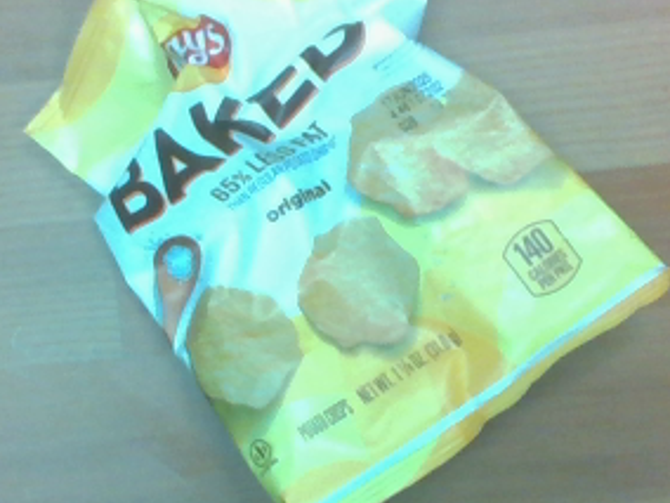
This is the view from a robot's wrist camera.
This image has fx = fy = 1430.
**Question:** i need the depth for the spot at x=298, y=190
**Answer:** ~15.5 inches

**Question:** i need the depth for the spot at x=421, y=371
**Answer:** ~15.0 inches

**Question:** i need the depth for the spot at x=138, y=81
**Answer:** ~16.0 inches

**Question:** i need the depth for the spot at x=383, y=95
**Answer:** ~15.8 inches

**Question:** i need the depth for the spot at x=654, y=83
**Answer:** ~16.9 inches

